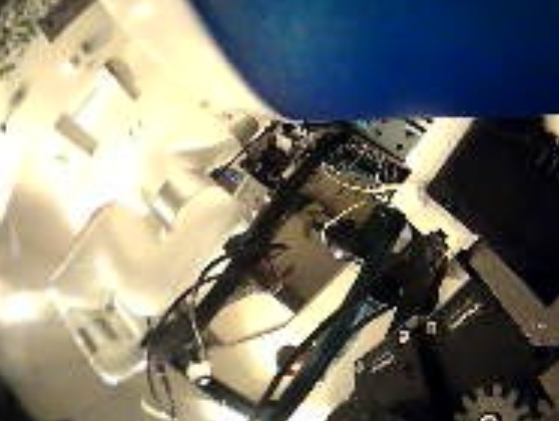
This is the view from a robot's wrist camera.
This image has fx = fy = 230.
Question: Compare the depth of pixel <232, 118> and pixel <290, 236>. Which is farther? Answer in JSON.
Answer: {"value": "pixel <290, 236>"}

Question: what depth is pixel <296, 296> at
Give it in metres. Answer in JSON.
Answer: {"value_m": 4.33}

Question: Tell me the distance from the viewpoint to pixel <259, 341>. Give it in metres. Answer in JSON.
Answer: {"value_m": 3.81}

Question: How far from the camera would you say pixel <287, 293> is, in metres? Answer in JSON.
Answer: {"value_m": 4.37}

Question: From this vantage point, how far off is pixel <208, 154>, in metres? Answer in JSON.
Answer: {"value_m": 0.32}

Question: From the camera, how far is pixel <172, 187>, in metres? Answer in JSON.
Answer: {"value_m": 0.29}

Question: Quick check: how far is pixel <259, 341> from pixel <287, 293>, in metres? Answer in JSON.
Answer: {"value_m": 1.01}

